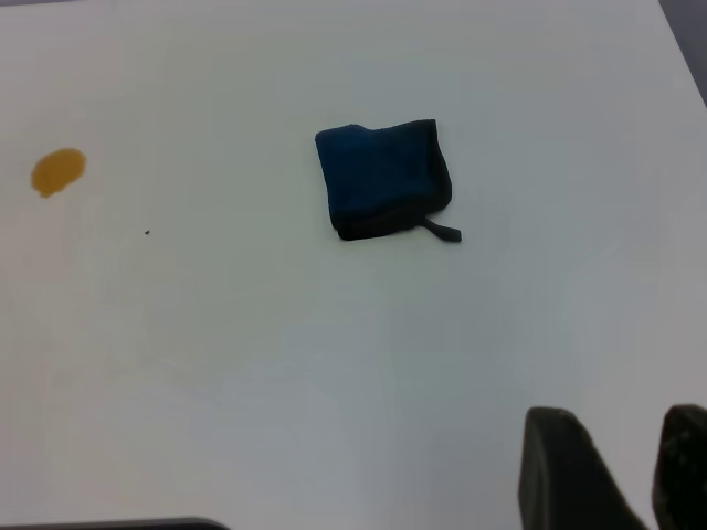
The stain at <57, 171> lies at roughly 25 inches from the camera.
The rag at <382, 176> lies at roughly 23 inches from the camera.
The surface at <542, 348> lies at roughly 20 inches from the camera.
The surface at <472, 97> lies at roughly 25 inches from the camera.
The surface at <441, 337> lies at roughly 20 inches from the camera.
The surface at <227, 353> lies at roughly 20 inches from the camera.
